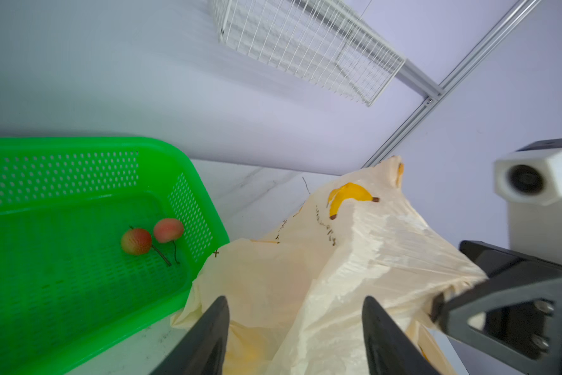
Query: Which side of the red fruit seen at (169, 227) do I put my fingers on to slide it closer to the gripper, right or left, in the camera view?
(1) left (2) right
Result: 1
Query: In photo terms, if a rope tied to the red fruit seen at (169, 227) is pulled rightwards, does the red fruit seen at (169, 227) move toward the centre or away from the centre?
(1) toward the centre (2) away from the centre
Result: 1
